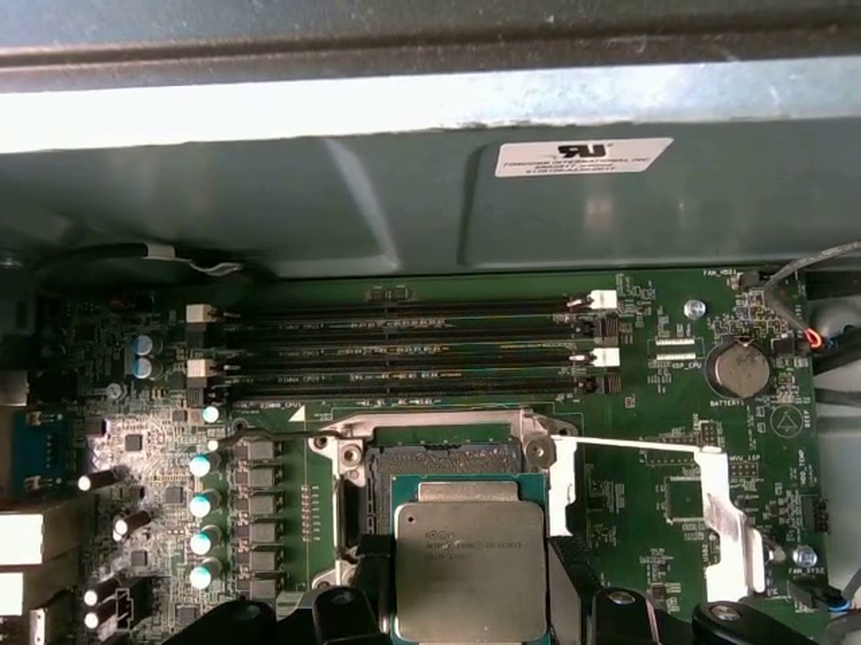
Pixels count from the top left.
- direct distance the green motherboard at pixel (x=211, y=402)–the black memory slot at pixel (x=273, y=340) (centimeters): 3
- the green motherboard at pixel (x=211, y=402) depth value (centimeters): 19
